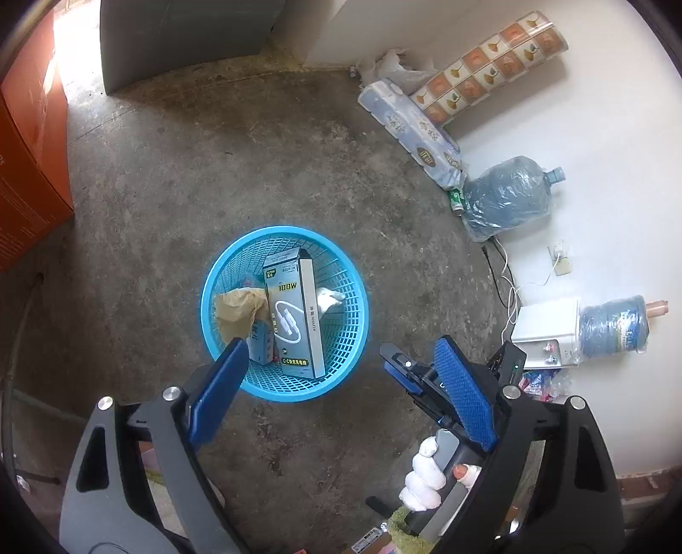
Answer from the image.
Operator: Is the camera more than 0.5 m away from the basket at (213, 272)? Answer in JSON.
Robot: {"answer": false}
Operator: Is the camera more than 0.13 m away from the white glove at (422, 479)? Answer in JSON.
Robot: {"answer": true}
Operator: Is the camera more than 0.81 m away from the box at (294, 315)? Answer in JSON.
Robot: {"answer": false}
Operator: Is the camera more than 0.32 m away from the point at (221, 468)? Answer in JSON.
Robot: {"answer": true}
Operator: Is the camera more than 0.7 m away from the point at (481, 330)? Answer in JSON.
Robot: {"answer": true}
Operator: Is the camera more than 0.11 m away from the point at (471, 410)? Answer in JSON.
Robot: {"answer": false}
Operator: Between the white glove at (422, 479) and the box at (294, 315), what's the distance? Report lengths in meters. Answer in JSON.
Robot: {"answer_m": 0.284}
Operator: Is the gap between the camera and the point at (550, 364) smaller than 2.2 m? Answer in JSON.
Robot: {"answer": true}
